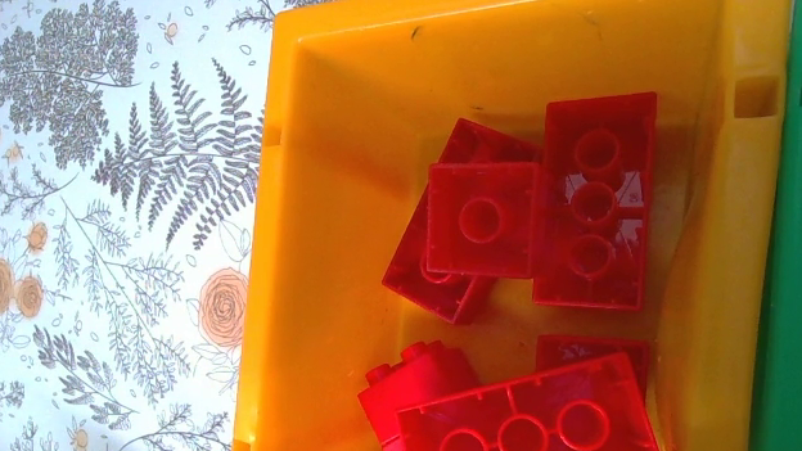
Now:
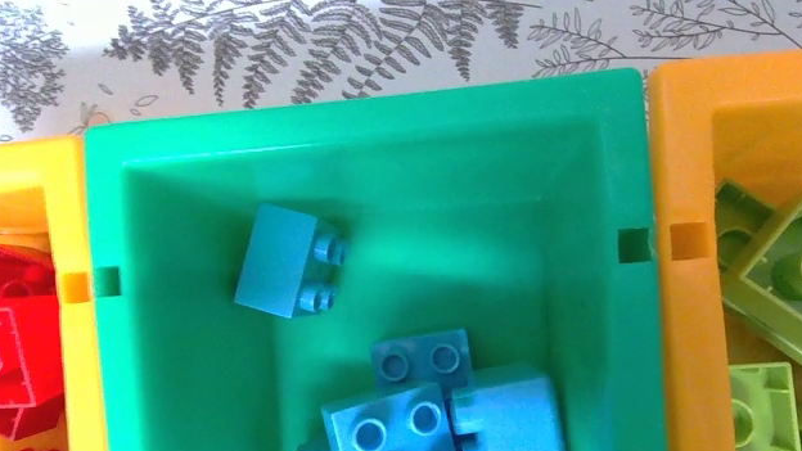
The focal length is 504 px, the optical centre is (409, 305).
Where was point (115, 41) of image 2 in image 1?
out of view
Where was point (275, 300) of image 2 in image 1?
out of view
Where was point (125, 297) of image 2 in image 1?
out of view
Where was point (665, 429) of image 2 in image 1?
out of view
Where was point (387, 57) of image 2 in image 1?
out of view
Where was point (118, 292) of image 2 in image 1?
out of view
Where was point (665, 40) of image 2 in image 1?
out of view
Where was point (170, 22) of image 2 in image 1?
out of view
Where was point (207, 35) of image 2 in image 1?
out of view
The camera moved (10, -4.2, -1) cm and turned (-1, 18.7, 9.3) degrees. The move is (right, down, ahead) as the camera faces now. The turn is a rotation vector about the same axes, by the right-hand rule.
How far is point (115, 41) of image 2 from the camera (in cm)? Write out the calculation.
In image 1: out of view, so can't triangulate
Depth ≈ 19.3 cm
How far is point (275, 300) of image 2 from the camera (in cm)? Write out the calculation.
In image 1: out of view, so can't triangulate
Depth ≈ 15.1 cm
